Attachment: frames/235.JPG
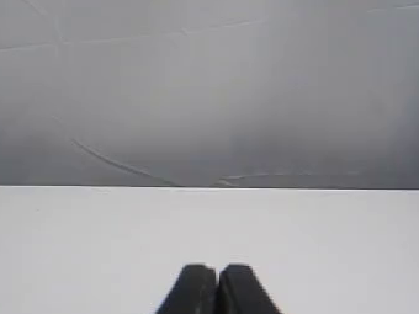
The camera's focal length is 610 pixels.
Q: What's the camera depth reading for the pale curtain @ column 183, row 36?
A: 76 centimeters.
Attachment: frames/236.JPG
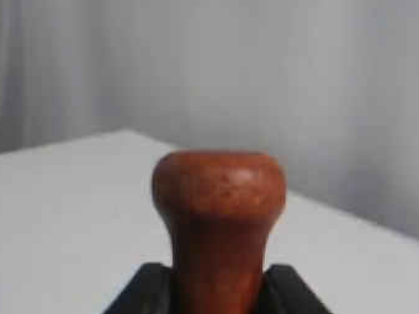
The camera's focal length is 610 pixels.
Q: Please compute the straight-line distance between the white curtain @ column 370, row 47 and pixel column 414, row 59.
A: 6 centimeters.
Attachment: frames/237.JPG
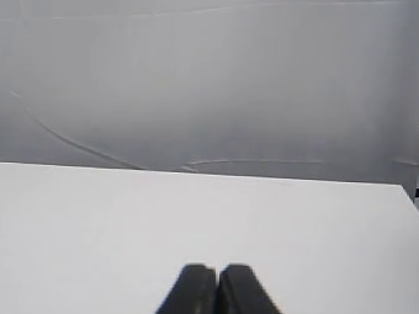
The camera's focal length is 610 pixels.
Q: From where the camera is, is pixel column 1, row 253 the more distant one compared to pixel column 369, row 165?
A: Nope.
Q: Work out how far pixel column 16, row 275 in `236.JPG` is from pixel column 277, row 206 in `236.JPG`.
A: 51 centimeters.
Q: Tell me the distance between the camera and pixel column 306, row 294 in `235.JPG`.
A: 51 centimeters.
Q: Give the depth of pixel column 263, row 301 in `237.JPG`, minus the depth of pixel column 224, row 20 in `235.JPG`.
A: -65 centimeters.
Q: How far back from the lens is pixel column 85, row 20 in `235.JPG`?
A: 75 centimeters.
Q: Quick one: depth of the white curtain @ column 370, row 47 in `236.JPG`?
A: 70 centimeters.
